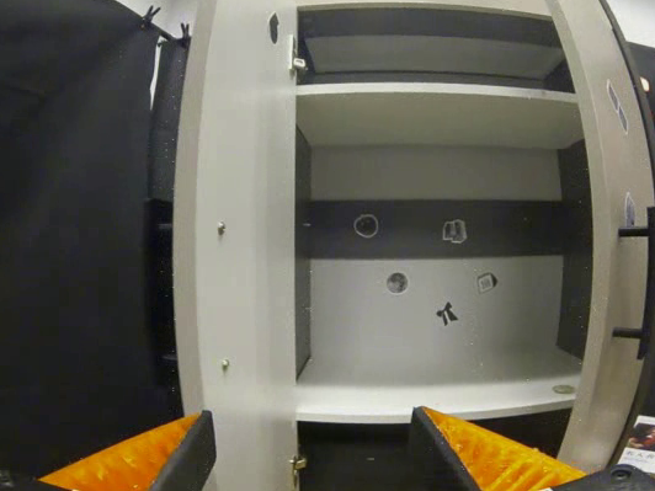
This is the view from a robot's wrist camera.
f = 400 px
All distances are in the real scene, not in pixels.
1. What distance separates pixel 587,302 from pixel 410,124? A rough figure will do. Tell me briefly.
Estimated: 17 inches.
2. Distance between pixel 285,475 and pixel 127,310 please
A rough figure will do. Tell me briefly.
Roughly 31 inches.
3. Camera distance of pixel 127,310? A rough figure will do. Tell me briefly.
Approximately 38 inches.
